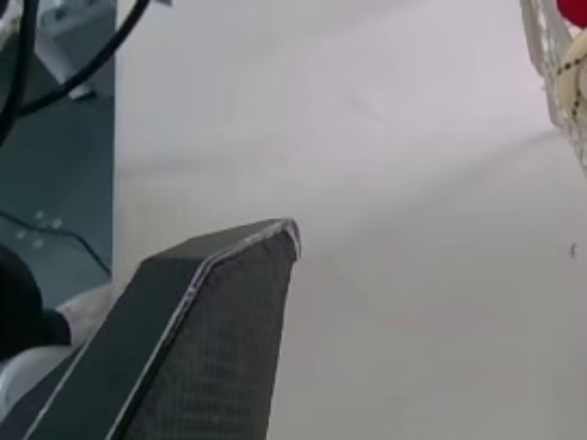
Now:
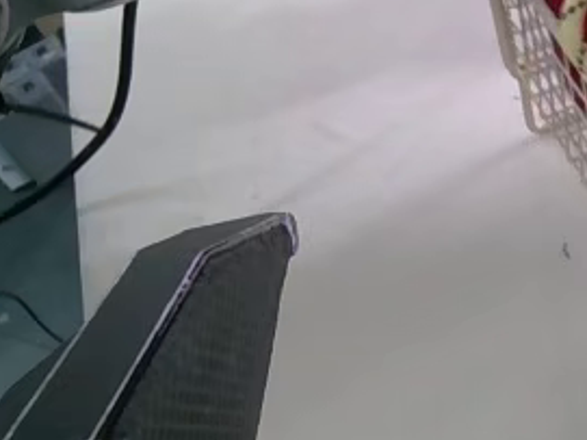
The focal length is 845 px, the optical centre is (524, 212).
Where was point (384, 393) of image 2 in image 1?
[381, 375]
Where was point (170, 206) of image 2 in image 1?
[198, 167]
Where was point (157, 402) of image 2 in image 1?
on the gripper
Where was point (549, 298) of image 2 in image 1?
[548, 299]
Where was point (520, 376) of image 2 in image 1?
[512, 373]
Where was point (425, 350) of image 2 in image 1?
[425, 337]
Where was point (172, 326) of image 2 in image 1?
on the gripper
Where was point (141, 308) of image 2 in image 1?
on the gripper
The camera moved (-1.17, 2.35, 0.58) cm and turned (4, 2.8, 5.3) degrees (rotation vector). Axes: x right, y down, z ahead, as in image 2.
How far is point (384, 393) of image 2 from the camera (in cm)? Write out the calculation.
In image 1: (381, 375)
Lens distortion: small
Corrected for the turn = (381, 375) rotated by (-4, -2.8, -5.3) degrees = (354, 454)
Parallax in y = 454 − 393 = 61 px
Pixels from centre = 454 − 212 = 242 px
Depth = (focal length × move down − pixels from centre × move ahead) / parallax = (845 × 2.35 − 242 × 0.58) / 61 = (1985.75 − 140.36) / 61 = 1845.39 / 61 = 30.3 cm
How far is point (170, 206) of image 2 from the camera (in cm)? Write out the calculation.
In image 1: (198, 167)
Lens distortion: small
Corrected for the turn = (198, 167) rotated by (-4, -2.8, -5.3) degrees = (150, 259)
Parallax in y = 259 − 206 = 53 px
Pixels from centre = 259 − 212 = 47 px
Depth = (focal length × move down − pixels from centre × move ahead) / parallax = (845 × 2.35 − 47 × 0.58) / 53 = (1985.75 − 27.26) / 53 = 1958.49 / 53 = 37.0 cm
